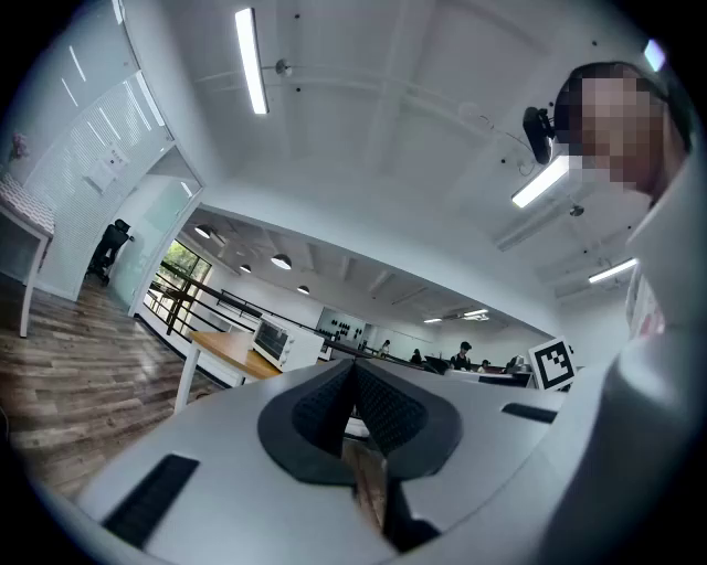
depth separation the spot at (428, 131) to the spot at (287, 248):
391 centimeters
camera range to the spot at (401, 386):
7 centimeters
the spot at (401, 386)–the spot at (492, 286) distance:
325 centimeters
the spot at (492, 286) camera distance:
233 centimeters
range offset the spot at (361, 366) behind the spot at (277, 386):
3 centimeters
spatial distance the spot at (373, 322) to the spot at (428, 131):
610 centimeters
the spot at (373, 322) z-depth:
650 centimeters
